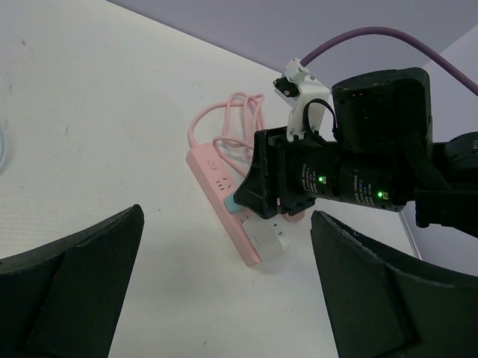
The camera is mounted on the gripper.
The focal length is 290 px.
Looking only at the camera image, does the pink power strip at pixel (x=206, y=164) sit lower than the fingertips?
No.
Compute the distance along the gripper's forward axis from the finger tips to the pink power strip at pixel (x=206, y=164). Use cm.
The approach depth from the fingertips to the pink power strip at pixel (x=206, y=164) is about 22.4 cm.
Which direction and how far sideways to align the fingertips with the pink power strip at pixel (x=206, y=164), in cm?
For the fingers to line up with the pink power strip at pixel (x=206, y=164), the hand should shift 4.5 cm left.
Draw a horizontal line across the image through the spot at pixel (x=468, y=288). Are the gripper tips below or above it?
The gripper tips appear above the spot at pixel (x=468, y=288) in the image.
